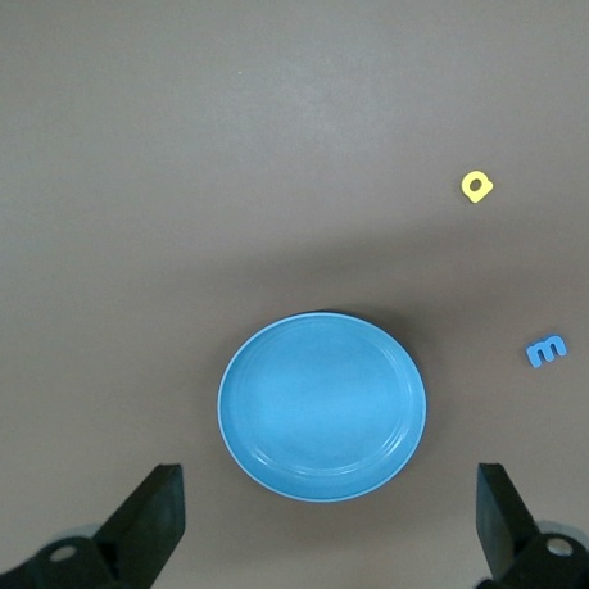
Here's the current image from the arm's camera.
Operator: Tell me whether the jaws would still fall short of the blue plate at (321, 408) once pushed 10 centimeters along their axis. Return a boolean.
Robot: True
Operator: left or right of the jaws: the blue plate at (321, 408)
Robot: Left!
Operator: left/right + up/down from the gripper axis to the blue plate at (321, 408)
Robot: 3.2 centimeters left and 8.7 centimeters down
